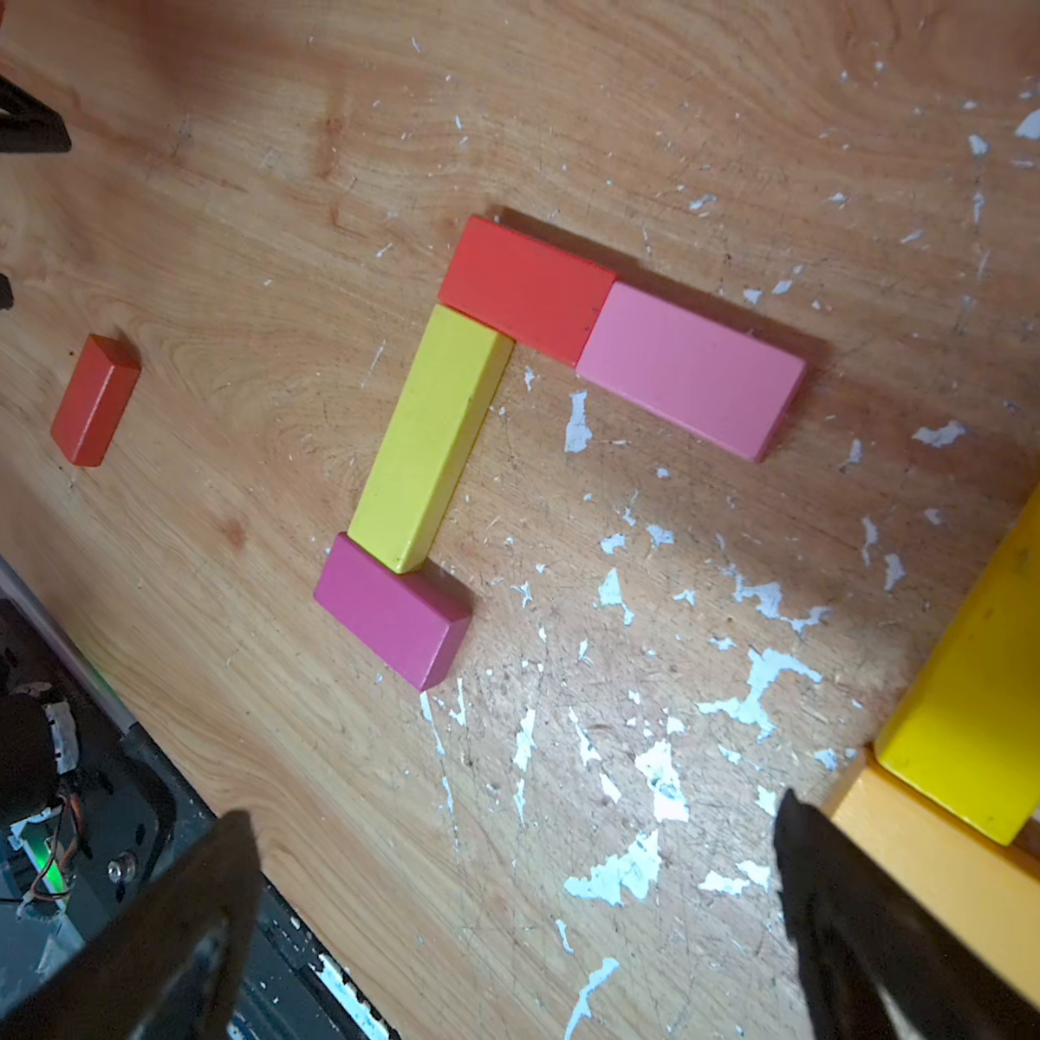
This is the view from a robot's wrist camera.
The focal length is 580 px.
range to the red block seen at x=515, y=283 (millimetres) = 195
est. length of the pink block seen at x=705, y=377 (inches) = 2.4
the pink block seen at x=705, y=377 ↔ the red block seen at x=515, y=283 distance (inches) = 2.8
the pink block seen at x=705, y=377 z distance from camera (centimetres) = 16.7
